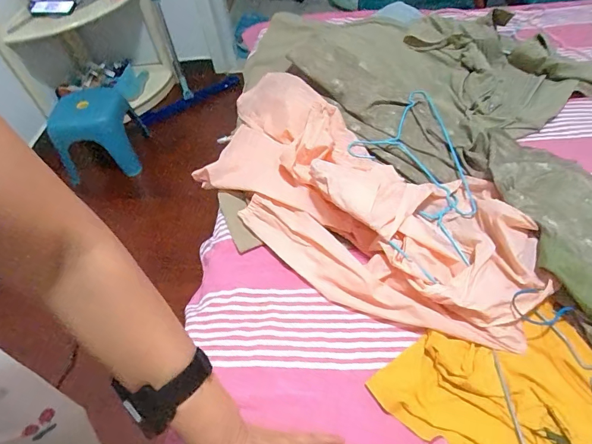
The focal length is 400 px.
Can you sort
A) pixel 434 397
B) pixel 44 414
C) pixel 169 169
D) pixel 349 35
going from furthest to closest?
pixel 169 169
pixel 349 35
pixel 44 414
pixel 434 397

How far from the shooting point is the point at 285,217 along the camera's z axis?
65.4cm

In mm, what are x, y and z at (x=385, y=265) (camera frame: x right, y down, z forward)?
(130, 63, 574)

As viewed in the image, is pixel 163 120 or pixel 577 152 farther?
pixel 163 120

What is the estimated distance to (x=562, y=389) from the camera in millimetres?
483

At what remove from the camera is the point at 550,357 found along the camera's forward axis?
512 millimetres

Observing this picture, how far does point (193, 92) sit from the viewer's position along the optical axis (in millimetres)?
1865

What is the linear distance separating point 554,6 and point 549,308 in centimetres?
94.5

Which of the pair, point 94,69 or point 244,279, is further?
point 94,69

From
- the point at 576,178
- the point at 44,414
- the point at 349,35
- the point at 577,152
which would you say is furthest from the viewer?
the point at 349,35

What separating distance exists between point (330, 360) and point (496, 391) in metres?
0.205

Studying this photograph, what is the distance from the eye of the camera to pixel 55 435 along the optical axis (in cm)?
57.3

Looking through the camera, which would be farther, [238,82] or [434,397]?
[238,82]

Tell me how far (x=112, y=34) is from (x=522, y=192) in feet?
6.022

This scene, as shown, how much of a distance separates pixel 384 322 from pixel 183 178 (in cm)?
129.4

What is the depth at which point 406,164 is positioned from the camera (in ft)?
2.431

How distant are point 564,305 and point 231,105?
160.3 cm

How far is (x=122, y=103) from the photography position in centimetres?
165.6

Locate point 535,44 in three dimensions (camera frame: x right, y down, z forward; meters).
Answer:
(0.529, -0.392, 0.875)

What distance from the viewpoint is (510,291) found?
0.542 metres

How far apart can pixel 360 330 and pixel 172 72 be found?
1700 mm

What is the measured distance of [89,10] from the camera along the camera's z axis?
154.3cm

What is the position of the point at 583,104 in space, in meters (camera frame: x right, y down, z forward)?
(0.601, -0.246, 0.827)
